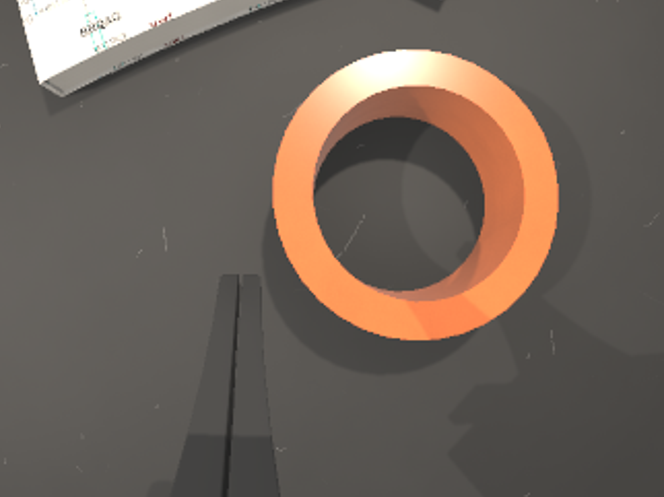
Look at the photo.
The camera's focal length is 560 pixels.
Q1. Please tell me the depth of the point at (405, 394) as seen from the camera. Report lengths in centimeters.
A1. 23.7cm

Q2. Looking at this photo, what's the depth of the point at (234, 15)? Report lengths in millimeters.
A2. 234mm

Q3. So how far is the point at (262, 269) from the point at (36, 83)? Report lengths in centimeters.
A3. 14.2cm

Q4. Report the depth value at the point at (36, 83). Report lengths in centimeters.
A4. 23.2cm

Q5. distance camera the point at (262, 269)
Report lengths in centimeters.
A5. 23.6cm

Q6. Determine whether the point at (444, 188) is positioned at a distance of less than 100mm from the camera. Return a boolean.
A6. false

